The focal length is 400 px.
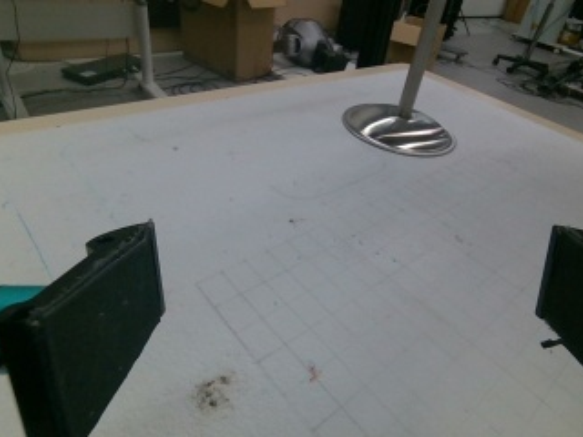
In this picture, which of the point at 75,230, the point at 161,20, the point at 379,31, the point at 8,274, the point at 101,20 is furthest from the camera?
the point at 161,20

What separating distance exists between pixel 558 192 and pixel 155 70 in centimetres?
233.6

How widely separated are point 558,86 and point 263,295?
3.66 m

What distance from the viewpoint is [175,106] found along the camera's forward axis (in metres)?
0.49

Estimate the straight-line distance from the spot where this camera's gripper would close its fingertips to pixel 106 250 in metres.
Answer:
0.06

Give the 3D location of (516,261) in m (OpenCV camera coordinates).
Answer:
(0.190, 0.036, 0.323)

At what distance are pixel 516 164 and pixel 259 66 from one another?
2.14 metres

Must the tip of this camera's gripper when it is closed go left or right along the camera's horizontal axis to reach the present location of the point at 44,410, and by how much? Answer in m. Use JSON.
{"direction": "left", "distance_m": 0.049}

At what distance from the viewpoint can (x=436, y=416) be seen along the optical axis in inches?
8.31

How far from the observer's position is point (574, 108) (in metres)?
2.82

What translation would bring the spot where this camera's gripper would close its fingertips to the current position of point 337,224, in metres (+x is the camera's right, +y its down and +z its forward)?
(0.025, -0.002, 0.223)

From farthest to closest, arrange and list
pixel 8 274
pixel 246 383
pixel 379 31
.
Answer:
pixel 379 31
pixel 8 274
pixel 246 383

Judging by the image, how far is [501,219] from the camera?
37.2 centimetres

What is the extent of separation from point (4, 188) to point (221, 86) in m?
2.05

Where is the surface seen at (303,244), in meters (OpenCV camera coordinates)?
(0.010, 0.021, 0.310)

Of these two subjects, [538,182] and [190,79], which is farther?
[190,79]

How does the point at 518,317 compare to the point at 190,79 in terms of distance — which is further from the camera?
the point at 190,79

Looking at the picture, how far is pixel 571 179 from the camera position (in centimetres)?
46.0

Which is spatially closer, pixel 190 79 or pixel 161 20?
pixel 190 79

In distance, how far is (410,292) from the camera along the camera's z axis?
28.2cm

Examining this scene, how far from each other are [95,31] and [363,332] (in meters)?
2.03

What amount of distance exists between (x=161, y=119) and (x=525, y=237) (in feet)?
1.30

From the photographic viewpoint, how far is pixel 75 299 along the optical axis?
5.9cm

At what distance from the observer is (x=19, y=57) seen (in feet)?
7.05

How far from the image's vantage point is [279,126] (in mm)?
476

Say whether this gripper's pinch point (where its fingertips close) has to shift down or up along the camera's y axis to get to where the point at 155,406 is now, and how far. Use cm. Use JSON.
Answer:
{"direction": "down", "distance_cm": 8.7}

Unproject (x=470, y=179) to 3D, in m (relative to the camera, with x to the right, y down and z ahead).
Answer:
(0.200, -0.044, 0.429)
